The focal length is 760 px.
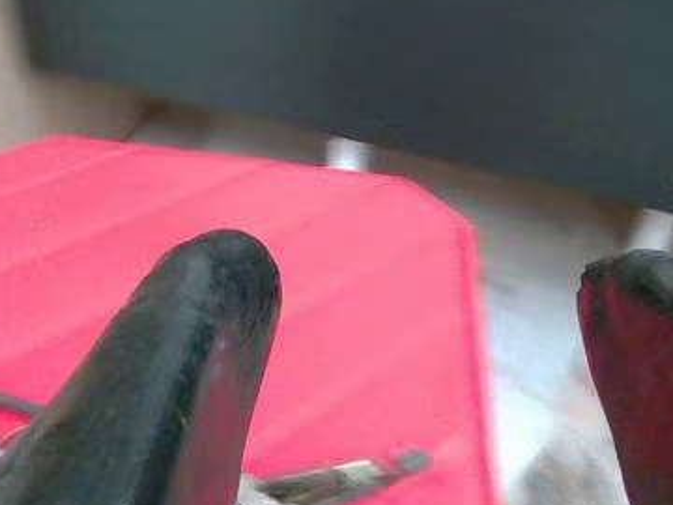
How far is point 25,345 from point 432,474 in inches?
6.29

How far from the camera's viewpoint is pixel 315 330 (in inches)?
12.12

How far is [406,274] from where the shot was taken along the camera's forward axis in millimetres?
340

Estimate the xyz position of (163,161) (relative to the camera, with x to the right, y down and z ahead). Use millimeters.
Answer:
(-87, -45, 391)

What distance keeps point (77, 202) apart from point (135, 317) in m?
0.307

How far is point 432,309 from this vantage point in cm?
32.2

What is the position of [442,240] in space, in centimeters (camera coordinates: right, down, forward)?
(5.1, -0.6, 36.1)

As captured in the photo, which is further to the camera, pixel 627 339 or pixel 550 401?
pixel 550 401

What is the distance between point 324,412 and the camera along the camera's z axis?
0.272 meters

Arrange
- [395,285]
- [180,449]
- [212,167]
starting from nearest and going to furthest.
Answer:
[180,449] < [395,285] < [212,167]

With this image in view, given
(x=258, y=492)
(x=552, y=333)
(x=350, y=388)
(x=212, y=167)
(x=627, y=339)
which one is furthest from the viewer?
(x=552, y=333)

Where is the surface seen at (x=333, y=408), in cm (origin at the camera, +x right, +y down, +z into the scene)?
(-0.1, 5.7, 27.4)

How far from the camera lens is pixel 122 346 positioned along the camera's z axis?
6.8cm

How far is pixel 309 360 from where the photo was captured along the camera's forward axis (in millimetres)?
294

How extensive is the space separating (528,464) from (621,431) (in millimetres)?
775

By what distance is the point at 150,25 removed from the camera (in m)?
0.827

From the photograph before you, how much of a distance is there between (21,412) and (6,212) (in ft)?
0.407

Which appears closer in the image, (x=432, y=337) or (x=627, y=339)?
(x=627, y=339)

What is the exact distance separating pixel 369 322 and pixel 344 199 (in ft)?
0.289

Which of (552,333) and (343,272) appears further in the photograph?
(552,333)

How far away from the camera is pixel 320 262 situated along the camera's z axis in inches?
13.46

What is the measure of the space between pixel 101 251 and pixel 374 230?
123 mm

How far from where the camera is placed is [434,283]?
1.104 feet
